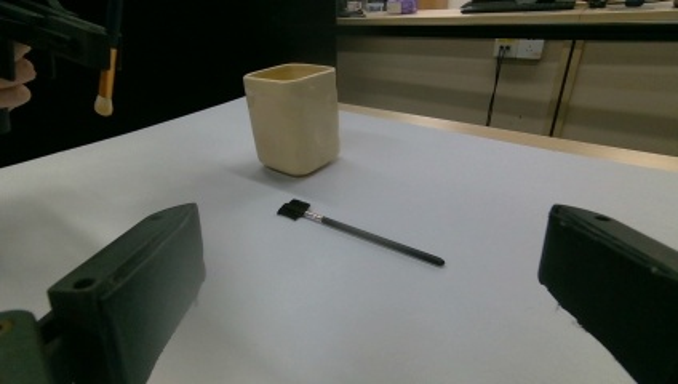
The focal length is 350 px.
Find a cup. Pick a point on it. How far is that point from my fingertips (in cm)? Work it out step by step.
Where the fingertips would meet: at (365, 217), depth ≈ 11.2 cm
Cup: at (293, 116), depth ≈ 35.7 cm
Ahead = object depth - fingertip depth = 35.7 - 11.2 = 24.5 cm
Right of the fingertips ≈ -5.5 cm
Down from the fingertips ≈ -8.7 cm
Total distance = sqrt(ahead^2 + right^2 + down^2) = sqrt(24.5^2 + (-5.5)^2 + (-8.7)^2) = 26.6 cm
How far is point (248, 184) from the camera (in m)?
0.394
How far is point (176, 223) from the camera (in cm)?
7.8
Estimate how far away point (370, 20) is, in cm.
136.1
